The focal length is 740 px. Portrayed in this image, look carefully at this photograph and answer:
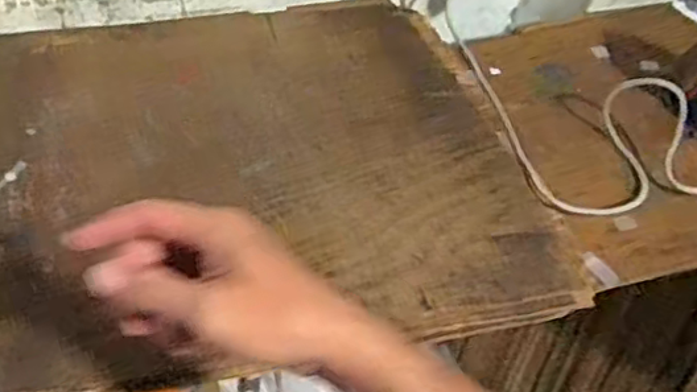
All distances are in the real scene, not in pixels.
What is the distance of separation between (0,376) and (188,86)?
18.65 inches

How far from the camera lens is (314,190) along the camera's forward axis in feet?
3.123

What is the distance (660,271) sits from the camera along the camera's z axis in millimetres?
982

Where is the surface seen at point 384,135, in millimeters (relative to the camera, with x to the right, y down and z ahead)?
(44, -84, 1034)

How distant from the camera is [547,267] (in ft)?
3.073

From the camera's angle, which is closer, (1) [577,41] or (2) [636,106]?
(2) [636,106]

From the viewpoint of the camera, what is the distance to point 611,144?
107.5cm

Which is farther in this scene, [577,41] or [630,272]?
[577,41]

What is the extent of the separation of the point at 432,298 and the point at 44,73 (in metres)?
0.622

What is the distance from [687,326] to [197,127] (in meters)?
0.685

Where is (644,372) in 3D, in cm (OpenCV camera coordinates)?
(41.2, 25.0, 114.9)

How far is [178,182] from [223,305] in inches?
23.28

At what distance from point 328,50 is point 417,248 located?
0.377 metres

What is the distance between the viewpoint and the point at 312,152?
0.993 meters

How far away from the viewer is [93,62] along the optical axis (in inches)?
41.18

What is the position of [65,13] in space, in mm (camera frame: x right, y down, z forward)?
(-467, -299, 1157)

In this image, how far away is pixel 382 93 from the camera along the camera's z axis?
1086 millimetres

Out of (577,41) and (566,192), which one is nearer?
(566,192)

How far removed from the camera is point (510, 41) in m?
1.252

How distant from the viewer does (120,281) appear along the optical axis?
370 mm

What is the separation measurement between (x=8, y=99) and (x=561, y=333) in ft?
3.065
